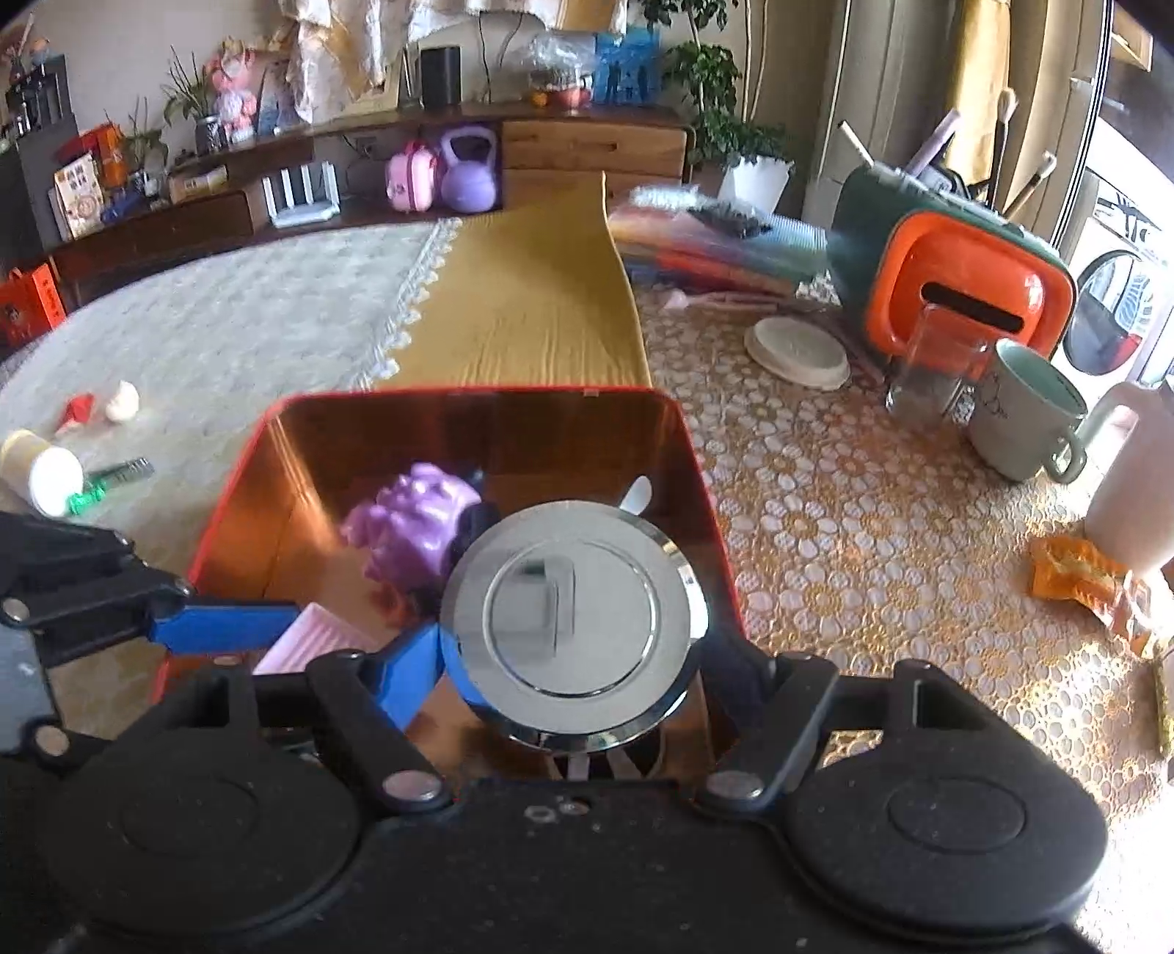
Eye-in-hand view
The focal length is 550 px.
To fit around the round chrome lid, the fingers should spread 68 mm.
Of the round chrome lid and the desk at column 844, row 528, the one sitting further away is the desk.
